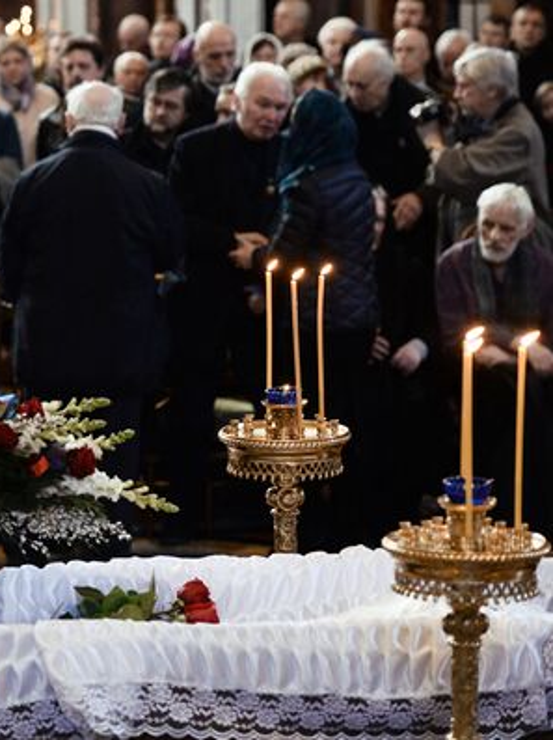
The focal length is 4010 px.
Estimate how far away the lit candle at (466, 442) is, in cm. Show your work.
Endpoints: (477, 326), (465, 531)
Physical size ≈ 36.4 cm
Size in pixels = √((477 − 465)² + (531 − 326)²) = 205 px
Distance from the camera = focal length × physical size ÷ size in pixels = 4010 × 36.4 ÷ 205 = 712.0 cm
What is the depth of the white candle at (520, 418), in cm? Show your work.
Endpoints: (530, 330), (514, 524)
Physical size ≈ 36.0 cm
Size in pixels = √((530 − 514)² + (524 − 330)²) = 195 px
Distance from the camera = focal length × physical size ÷ size in pixels = 4010 × 36.0 ÷ 195 = 740.3 cm
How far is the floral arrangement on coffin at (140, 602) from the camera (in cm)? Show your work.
Endpoints: (62, 617), (219, 617)
Physical size ≈ 34.2 cm
Size in pixels = 219 − 62 = 157 px
Distance from the camera = focal length × physical size ÷ size in pixels = 4010 × 34.2 ÷ 157 = 873.5 cm
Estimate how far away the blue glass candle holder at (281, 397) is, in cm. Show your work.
Endpoints: (265, 396), (296, 396)
Physical size ≈ 7.7 cm
Size in pixels = 296 − 265 = 31 px
Distance from the camera = focal length × physical size ÷ size in pixels = 4010 × 7.7 ÷ 31 = 996.0 cm
